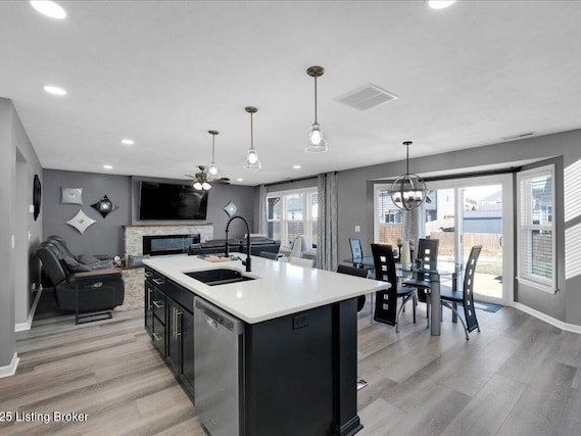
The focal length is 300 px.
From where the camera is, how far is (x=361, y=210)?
6.21 meters

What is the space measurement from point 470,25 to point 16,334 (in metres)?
5.31

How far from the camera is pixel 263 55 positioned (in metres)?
2.02

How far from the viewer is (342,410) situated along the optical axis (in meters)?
1.90

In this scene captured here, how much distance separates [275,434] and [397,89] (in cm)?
265

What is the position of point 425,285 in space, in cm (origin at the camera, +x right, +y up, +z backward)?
(176, -88, -379)

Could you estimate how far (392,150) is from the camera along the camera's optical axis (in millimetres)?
4751

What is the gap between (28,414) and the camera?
86.4 inches

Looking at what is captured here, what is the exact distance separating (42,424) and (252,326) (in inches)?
71.4

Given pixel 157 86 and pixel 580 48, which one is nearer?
pixel 580 48

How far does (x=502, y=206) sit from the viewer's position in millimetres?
4754

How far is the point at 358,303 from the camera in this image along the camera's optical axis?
2706 millimetres

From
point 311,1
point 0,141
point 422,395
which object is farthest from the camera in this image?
point 0,141

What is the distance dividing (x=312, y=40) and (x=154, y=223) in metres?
7.60

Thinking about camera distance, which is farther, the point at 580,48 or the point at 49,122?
the point at 49,122

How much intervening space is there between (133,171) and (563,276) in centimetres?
821

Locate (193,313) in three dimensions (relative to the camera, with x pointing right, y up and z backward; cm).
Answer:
(-68, -68, -212)

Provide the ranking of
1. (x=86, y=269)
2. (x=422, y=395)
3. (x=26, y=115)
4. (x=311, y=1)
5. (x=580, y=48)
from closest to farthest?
1. (x=311, y=1)
2. (x=580, y=48)
3. (x=422, y=395)
4. (x=26, y=115)
5. (x=86, y=269)

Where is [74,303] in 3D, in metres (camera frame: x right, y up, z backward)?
(-2.91, -1.16, -4.10)

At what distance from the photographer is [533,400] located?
7.27 ft

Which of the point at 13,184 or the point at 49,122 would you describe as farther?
the point at 49,122

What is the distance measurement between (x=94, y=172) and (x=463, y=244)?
27.1 feet

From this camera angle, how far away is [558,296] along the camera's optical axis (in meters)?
3.81
